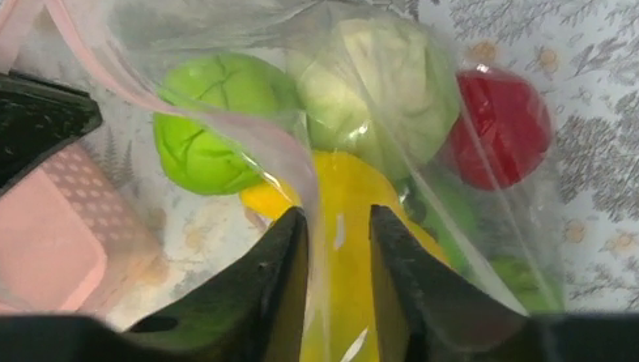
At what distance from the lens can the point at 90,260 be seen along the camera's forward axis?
486mm

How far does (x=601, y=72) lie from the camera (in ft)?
1.20

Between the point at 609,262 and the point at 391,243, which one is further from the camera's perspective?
the point at 609,262

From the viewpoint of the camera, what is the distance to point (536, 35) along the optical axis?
0.38 metres

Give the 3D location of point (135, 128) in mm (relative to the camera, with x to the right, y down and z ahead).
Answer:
(-155, -45, 482)

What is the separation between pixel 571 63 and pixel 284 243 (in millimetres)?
322

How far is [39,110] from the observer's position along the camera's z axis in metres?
0.23

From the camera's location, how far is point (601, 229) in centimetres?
36.1

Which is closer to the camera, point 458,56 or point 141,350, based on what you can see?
point 141,350

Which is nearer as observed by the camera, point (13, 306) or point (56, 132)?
point (56, 132)

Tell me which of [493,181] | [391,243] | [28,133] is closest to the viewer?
[391,243]

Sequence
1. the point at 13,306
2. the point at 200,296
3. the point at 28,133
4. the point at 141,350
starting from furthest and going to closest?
the point at 13,306 > the point at 28,133 > the point at 200,296 > the point at 141,350

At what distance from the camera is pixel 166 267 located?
46.6 cm

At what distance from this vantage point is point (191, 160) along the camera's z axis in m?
0.25

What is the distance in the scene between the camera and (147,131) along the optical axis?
478mm

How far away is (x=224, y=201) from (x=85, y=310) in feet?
0.41

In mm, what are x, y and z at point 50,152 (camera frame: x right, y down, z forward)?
(-111, -12, 237)

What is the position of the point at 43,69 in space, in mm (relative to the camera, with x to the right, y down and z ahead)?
(-251, -102, 518)

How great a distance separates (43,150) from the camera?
235 mm

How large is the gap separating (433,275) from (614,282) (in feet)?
1.03

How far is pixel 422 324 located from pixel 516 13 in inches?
14.10

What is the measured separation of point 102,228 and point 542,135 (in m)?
0.31

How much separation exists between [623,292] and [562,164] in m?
0.09
